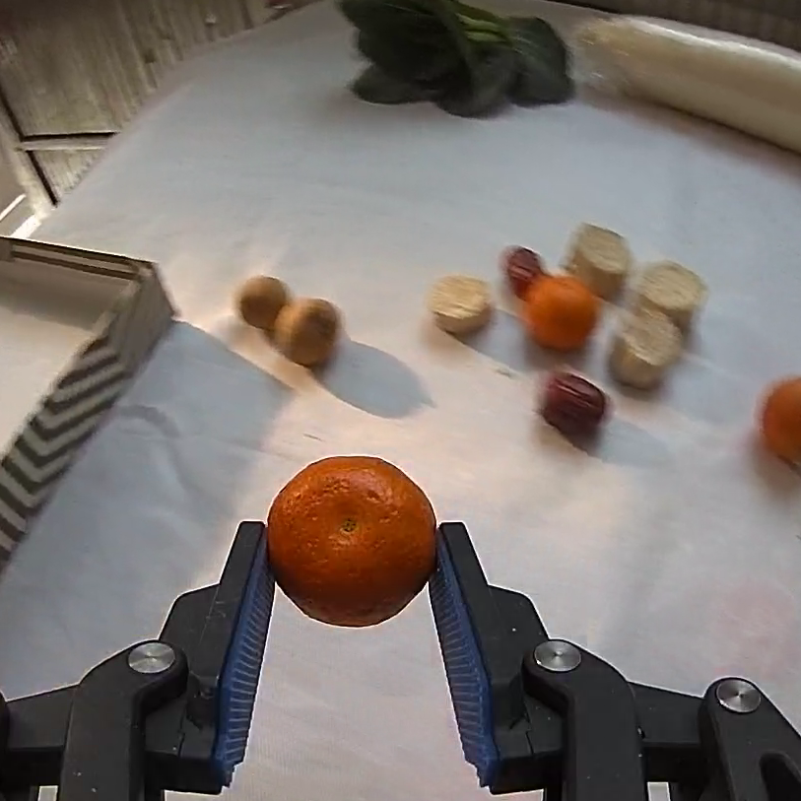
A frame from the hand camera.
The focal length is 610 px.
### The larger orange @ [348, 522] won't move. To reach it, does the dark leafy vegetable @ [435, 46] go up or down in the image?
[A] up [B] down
[B] down

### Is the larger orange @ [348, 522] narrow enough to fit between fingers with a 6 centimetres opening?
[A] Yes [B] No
[A] Yes

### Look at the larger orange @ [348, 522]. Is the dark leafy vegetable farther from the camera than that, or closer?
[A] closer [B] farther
[B] farther

